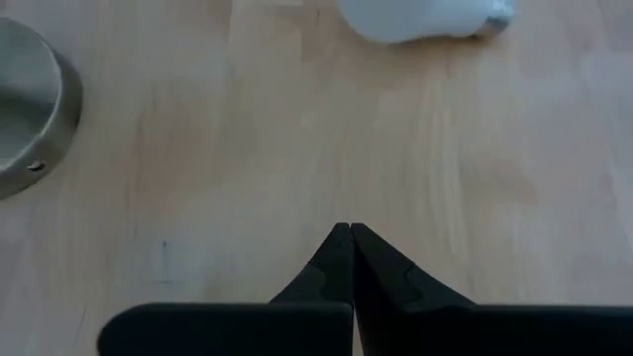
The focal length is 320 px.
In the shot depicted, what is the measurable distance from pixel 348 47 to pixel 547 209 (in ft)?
0.452

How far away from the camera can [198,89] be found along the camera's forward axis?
0.172 m

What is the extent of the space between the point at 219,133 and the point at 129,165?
4.6 cm

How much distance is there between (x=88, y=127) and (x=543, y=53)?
259mm

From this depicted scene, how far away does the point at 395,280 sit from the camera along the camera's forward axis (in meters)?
0.068

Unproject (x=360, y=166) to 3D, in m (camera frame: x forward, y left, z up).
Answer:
(0.165, -0.021, 0.007)

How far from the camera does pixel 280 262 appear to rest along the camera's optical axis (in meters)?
0.150

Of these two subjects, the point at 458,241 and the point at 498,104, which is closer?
the point at 458,241

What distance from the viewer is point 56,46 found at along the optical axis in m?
0.174

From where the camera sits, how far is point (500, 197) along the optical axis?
0.543 feet

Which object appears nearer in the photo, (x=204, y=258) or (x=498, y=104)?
(x=204, y=258)

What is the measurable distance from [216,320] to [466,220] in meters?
0.152

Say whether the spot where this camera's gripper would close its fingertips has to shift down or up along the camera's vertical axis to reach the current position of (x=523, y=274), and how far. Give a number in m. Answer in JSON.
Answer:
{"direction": "down", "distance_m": 0.028}

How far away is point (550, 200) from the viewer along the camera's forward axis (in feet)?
0.547

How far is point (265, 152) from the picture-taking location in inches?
6.47

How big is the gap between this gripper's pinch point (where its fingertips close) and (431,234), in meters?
0.067

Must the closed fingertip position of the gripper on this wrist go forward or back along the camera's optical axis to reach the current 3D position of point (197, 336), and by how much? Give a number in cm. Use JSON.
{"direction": "back", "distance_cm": 7.3}

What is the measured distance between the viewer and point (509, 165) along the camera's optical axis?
171 millimetres

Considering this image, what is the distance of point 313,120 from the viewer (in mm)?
171

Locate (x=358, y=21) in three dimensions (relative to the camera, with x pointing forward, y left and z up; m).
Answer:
(0.189, -0.023, 0.094)

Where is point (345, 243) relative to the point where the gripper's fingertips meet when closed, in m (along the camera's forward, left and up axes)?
(-0.021, 0.003, 0.001)

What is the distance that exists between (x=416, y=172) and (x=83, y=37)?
0.196 metres

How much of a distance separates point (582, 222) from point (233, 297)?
0.178 m

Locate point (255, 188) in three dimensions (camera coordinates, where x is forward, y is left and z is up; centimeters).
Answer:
(15.9, 3.1, -0.4)
